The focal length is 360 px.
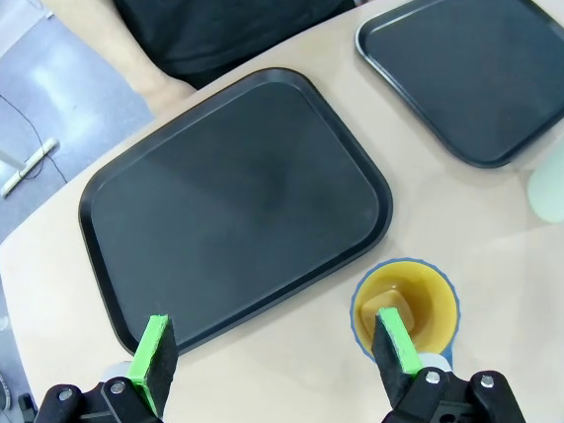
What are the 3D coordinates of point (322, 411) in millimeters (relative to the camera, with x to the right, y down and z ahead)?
(42, 200, 319)

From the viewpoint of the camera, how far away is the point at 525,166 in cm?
35.3

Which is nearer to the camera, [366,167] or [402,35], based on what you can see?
[366,167]

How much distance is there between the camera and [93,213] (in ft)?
1.417

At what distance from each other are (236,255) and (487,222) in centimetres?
27.7

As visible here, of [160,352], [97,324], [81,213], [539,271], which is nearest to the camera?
[160,352]

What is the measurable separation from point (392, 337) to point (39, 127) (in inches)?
91.05

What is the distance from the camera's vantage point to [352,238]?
0.364m

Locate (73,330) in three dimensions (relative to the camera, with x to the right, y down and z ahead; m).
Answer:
(-0.270, 0.153, 0.391)

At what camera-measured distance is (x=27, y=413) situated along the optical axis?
1.200m

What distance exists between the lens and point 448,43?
417mm

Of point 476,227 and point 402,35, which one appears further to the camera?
point 402,35

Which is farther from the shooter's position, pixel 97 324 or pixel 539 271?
pixel 97 324

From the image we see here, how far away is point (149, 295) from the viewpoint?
38.4 centimetres

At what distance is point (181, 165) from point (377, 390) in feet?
1.117

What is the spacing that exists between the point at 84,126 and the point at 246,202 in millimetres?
1695

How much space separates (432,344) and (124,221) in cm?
36.8

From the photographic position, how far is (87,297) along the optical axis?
40.1 cm

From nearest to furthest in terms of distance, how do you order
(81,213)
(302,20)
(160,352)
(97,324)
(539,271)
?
1. (160,352)
2. (539,271)
3. (97,324)
4. (81,213)
5. (302,20)

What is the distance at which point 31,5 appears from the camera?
2.071 meters

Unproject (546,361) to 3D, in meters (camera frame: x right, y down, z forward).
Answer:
(0.289, 0.159, 0.287)

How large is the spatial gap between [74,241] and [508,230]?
0.539m

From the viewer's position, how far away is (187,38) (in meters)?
0.436
